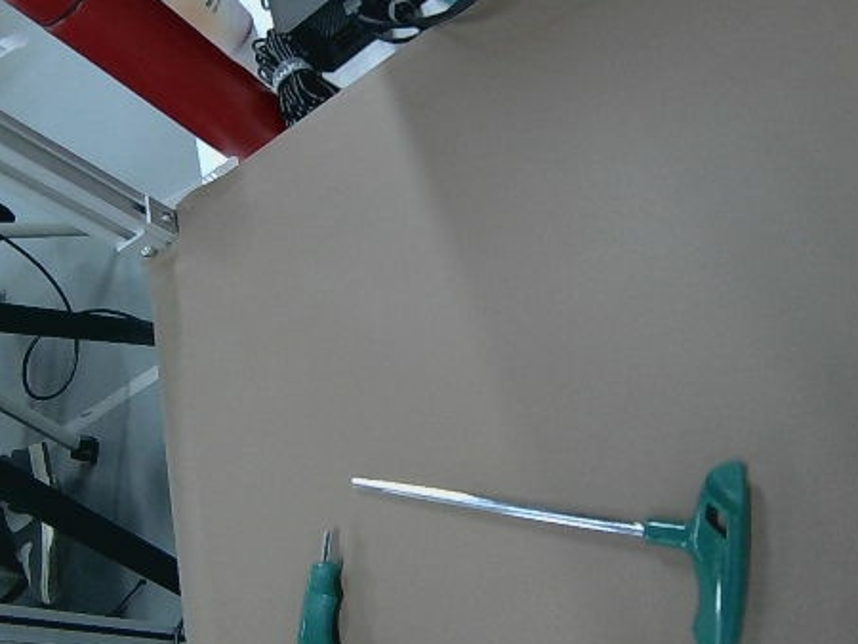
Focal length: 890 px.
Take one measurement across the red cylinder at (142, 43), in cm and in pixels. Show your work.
Physical span: about 6.0 cm
Edges: (115, 77), (171, 9)
Span in the image = sqrt((171 - 115)^2 + (77 - 9)^2) = 88 px
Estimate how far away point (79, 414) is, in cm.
184.3
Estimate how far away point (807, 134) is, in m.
0.394
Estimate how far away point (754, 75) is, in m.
0.420
